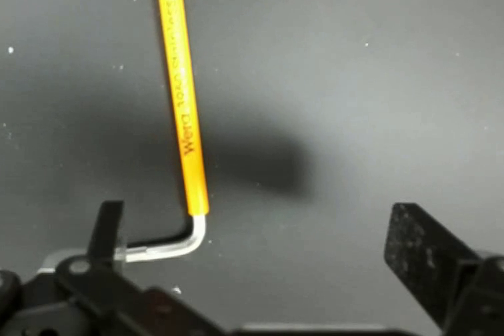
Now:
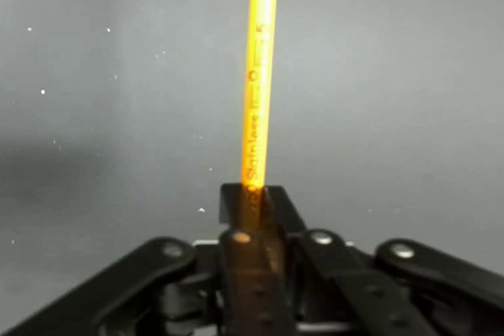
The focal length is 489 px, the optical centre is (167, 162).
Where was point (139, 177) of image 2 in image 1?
hidden
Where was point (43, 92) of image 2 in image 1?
[11, 50]
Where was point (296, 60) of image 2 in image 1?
[388, 138]
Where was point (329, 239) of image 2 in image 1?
on the gripper
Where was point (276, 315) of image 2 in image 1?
on the gripper
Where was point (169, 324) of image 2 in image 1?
on the gripper
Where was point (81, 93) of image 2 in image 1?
[64, 72]
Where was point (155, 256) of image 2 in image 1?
on the gripper
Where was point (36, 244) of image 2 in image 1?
out of view
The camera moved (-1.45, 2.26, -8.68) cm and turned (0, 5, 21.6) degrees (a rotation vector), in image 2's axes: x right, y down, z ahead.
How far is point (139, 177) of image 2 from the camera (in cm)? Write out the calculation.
In image 1: hidden, so can't triangulate
Depth ≈ 27.6 cm
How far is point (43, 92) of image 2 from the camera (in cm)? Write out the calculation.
In image 1: (11, 50)
Lens distortion: small
With the camera's turn undone = (11, 50) rotated by (0, -5, -21.6) degrees = (-68, 122)
Parallax in x = -68 - 43 = -111 px
Pixels from centre = -68 - 167 = -235 px
Depth = (focal length * move right - pixels from centre * move ahead) / parallax = (489 * (-1.45) - (-235) * (-8.68)) / (-111) = (-709.05 - 2039.8) / (-111) = -2748.85 / (-111) = 24.8 cm
